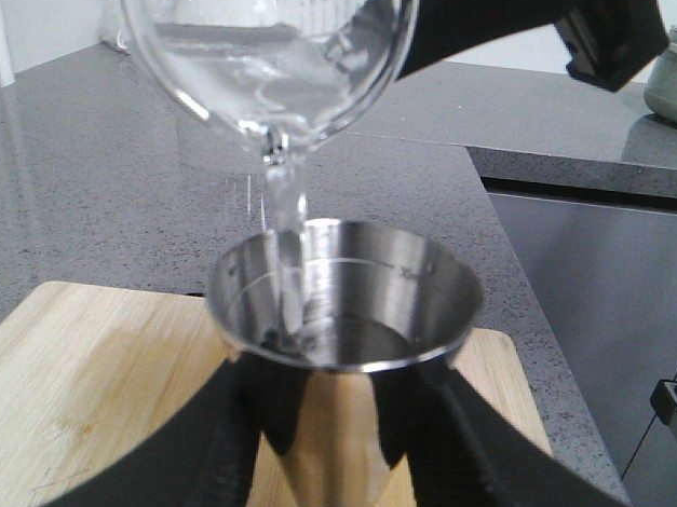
**Question:** What depth would a depth sensor at the camera report for the point at (174, 439)? In millimeters, please. Reply in plain English.
**Answer:** From where the picture was taken, the point at (174, 439) is about 77 millimeters away.

**Question:** What depth would a depth sensor at the camera report for the point at (72, 469)? In millimeters, please. Reply in plain English.
**Answer:** From where the picture was taken, the point at (72, 469) is about 217 millimeters away.

**Question:** What depth would a depth sensor at the camera report for the point at (50, 255)? In millimeters, please. Reply in plain English.
**Answer:** From where the picture was taken, the point at (50, 255) is about 372 millimeters away.

**Question:** What depth would a depth sensor at the camera report for the point at (224, 378)? In millimeters, please. Reply in plain English.
**Answer:** From where the picture was taken, the point at (224, 378) is about 95 millimeters away.

**Question:** What depth would a depth sensor at the camera report for the point at (29, 422)? In millimeters, please. Reply in plain English.
**Answer:** From where the picture was taken, the point at (29, 422) is about 233 millimeters away.

**Question:** What depth would a depth sensor at the camera report for the point at (603, 330)? In millimeters, please. Reply in plain English.
**Answer:** From where the picture was taken, the point at (603, 330) is about 796 millimeters away.

**Question:** Give me the range from the camera to the point at (227, 227). In millimeters, please. Reply in plain English.
**Answer:** Looking through the camera, the point at (227, 227) is about 433 millimeters away.

